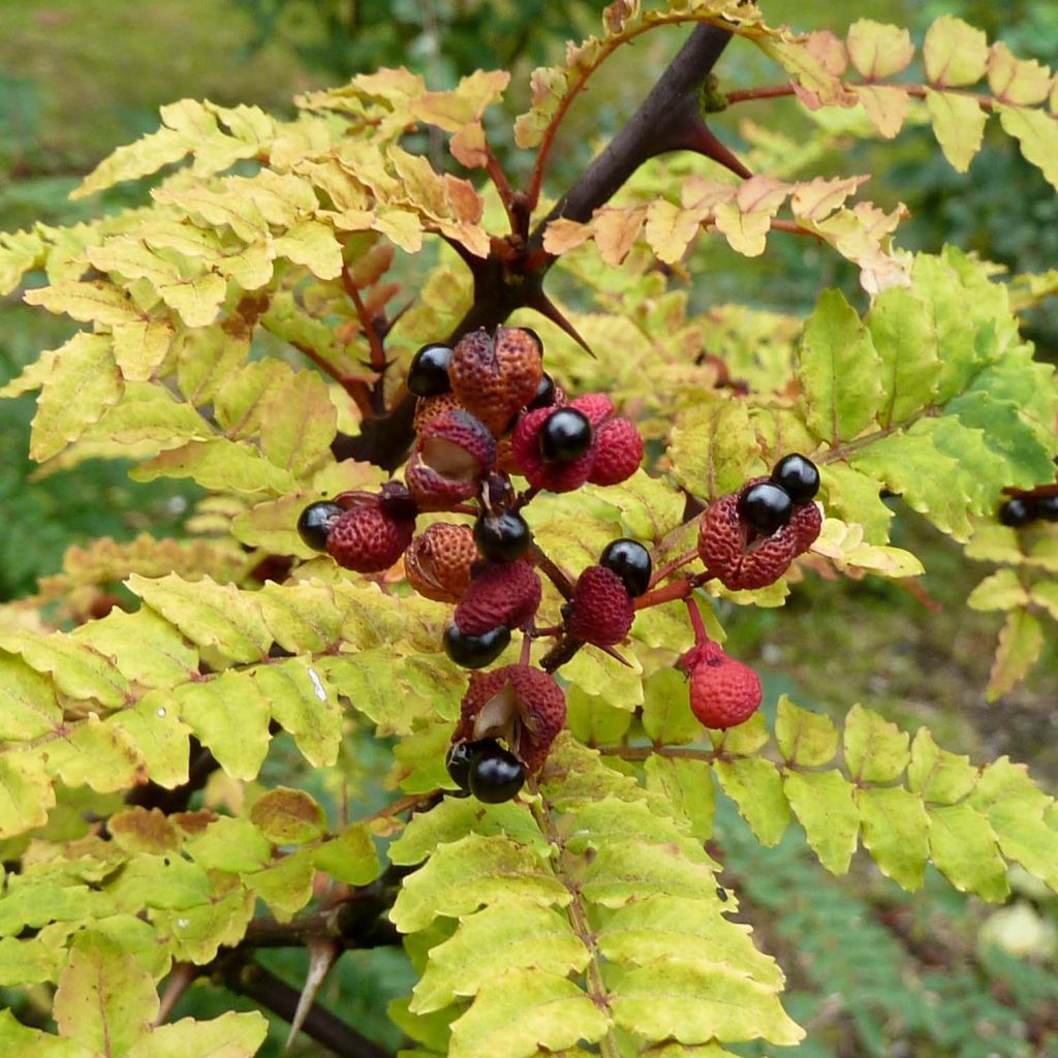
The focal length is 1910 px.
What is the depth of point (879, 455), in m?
0.141
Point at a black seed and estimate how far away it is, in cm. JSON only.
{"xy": [475, 646], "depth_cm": 11.9}
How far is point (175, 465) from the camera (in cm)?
14.3
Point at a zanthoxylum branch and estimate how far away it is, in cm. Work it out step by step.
Position in the image: (573, 205)
Edge pixels: (358, 458), (725, 30)
Span in pixels = √((725 - 358)² + (458 - 30)²) = 564 px
Real span ≈ 4.4 cm
Depth = focal length · real span / span in pixels = 1910 · 4.4 / 564 = 14.9 cm
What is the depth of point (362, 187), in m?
0.136
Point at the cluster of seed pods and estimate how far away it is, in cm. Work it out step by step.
Position in the image: (501, 552)
Edge pixels: (408, 463), (759, 695)
Span in pixels = √((759 - 408)² + (695 - 463)²) = 421 px
Real span ≈ 2.7 cm
Depth = focal length · real span / span in pixels = 1910 · 2.7 / 421 = 12.2 cm
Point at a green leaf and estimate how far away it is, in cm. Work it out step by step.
Position in the image: (699, 1006)
Edge pixels: (617, 994), (803, 1031)
Span in pixels = √((803 - 617)² + (1031 - 994)²) = 190 px
Real span ≈ 1.1 cm
Depth = focal length · real span / span in pixels = 1910 · 1.1 / 190 = 11.1 cm
